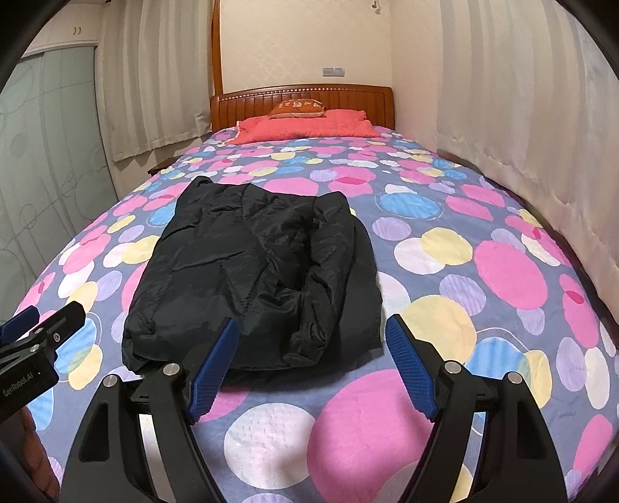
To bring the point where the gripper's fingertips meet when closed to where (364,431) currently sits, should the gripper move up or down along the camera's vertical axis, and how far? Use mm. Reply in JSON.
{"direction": "down", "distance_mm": 115}

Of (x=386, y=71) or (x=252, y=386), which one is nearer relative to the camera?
(x=252, y=386)

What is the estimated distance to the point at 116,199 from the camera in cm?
189.2

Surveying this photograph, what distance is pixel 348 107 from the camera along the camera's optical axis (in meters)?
1.532

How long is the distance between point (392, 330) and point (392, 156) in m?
0.937

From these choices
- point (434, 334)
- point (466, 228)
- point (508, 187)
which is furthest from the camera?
point (508, 187)

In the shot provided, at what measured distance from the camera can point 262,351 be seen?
16.5cm

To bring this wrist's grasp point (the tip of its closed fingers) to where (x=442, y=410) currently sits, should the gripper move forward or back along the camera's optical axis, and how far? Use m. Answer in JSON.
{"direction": "back", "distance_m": 0.076}

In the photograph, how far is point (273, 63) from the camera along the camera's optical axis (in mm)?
1365

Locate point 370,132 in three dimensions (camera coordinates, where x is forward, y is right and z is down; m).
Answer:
(1.245, 0.335, -0.757)

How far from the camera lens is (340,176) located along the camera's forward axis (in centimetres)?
64.5

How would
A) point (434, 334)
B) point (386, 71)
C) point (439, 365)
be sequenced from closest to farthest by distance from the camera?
point (439, 365)
point (434, 334)
point (386, 71)

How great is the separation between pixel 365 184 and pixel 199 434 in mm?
617

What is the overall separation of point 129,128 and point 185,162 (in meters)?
1.318

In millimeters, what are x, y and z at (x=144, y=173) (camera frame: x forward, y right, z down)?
(1814, -1687, -868)

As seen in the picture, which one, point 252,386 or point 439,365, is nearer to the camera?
point 439,365

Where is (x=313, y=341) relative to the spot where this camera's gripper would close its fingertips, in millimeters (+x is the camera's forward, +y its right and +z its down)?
(47, -1, 26)

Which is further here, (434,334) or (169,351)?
(434,334)

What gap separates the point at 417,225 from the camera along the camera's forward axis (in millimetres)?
426

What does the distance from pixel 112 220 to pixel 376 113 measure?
1.805 meters

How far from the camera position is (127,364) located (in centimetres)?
17.5

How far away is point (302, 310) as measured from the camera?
0.638 feet

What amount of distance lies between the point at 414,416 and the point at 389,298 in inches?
6.22

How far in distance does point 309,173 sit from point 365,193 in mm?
214

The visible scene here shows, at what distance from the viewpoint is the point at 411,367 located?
8.1cm

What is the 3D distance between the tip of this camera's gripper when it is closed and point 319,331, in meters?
0.058

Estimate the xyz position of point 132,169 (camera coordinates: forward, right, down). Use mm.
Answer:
(1769, -1851, -922)
